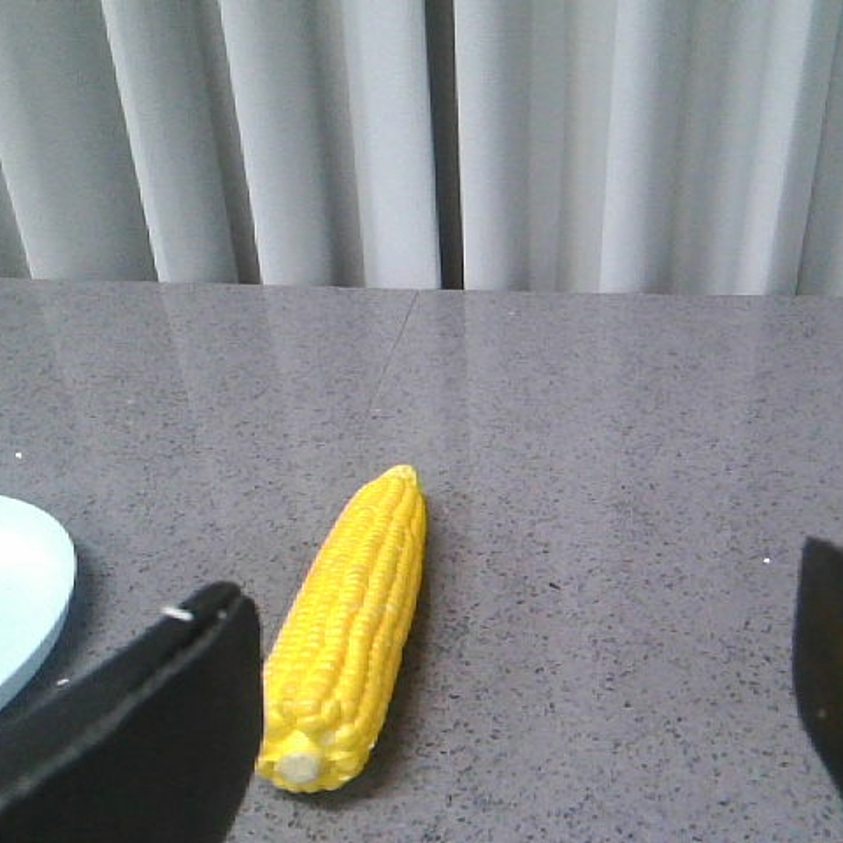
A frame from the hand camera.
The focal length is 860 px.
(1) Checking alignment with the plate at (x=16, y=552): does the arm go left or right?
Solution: left
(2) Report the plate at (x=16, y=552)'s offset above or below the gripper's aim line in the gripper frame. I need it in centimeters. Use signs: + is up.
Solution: -14
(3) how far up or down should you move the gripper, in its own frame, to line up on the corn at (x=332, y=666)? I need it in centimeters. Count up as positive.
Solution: -12
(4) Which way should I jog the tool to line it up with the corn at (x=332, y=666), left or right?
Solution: left
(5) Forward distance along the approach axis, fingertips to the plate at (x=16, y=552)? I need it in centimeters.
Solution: 27
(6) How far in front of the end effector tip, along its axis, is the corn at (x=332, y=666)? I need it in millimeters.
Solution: 154
